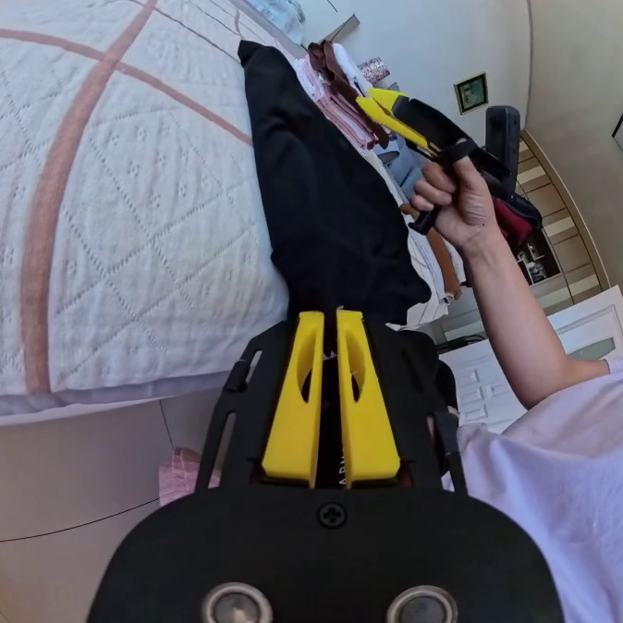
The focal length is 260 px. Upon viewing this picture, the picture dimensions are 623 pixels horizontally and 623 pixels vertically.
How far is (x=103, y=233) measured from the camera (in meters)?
0.086

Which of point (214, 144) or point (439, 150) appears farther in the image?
point (439, 150)

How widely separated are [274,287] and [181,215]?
0.082 metres

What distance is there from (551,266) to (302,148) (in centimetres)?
418.1

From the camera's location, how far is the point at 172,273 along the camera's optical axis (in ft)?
0.385

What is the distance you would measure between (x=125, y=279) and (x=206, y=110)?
134 millimetres

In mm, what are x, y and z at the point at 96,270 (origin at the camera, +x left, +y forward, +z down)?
(90, 86, -18)

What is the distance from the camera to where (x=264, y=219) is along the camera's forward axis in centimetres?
17.3

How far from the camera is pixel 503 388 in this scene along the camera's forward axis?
180.7 centimetres

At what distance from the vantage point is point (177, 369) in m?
0.145

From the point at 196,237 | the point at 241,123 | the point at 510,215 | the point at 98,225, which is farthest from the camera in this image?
the point at 510,215

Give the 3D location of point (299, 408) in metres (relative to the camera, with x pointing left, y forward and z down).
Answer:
(0.004, 0.077, 0.030)

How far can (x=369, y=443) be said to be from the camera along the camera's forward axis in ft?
0.215

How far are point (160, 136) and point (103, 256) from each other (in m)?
0.074

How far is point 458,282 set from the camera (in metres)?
0.780

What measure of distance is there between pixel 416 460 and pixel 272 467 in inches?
1.53

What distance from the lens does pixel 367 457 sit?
2.46 inches

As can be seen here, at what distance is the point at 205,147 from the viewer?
0.135m

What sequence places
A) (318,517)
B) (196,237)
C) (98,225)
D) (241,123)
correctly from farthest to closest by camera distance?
1. (241,123)
2. (196,237)
3. (98,225)
4. (318,517)

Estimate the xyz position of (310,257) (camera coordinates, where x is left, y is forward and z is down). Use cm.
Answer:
(0.1, 18.9, -4.0)

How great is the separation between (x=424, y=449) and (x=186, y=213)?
14.4cm

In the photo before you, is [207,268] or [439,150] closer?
[207,268]
